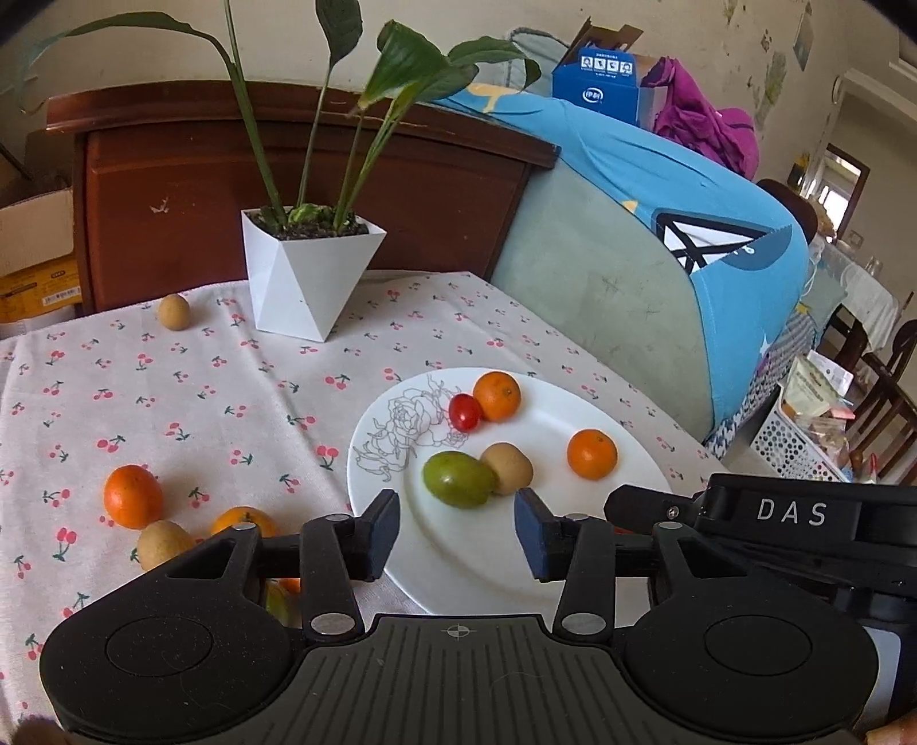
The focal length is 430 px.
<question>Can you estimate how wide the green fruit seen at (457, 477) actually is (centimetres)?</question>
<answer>3.6 cm.</answer>
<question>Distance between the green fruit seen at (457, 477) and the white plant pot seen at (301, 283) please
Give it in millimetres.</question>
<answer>163 mm.</answer>
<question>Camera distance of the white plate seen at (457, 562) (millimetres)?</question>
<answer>191 mm.</answer>
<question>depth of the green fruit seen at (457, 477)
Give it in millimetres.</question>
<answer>210 mm.</answer>
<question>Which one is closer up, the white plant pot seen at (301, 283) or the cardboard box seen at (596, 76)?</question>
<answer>The white plant pot.</answer>
